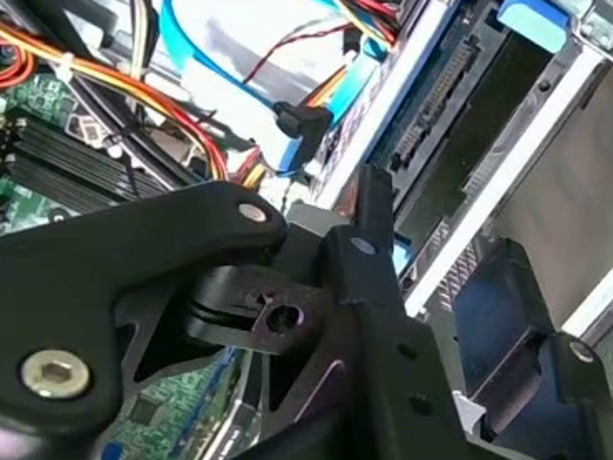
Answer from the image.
Input: Distance from pixel <371, 301> to pixel <143, 138>, in inches? Number only.
Output: 7.5
Input: Of pixel <218, 127> and pixel <371, 301>, which lies nearer to the camera?
Output: pixel <371, 301>
Input: Would you say pixel <178, 230> or pixel <44, 127> is farther from the camera?
Output: pixel <44, 127>
Input: Need depth of pixel <208, 50> from the camera. Report lengths in inches. Number only.
Output: 12.9
Input: Pixel <143, 138> is how far from the camera, in inches? Number only.
Output: 10.6
Input: the depth at pixel <225, 63>, in inches? Number only.
Output: 13.0
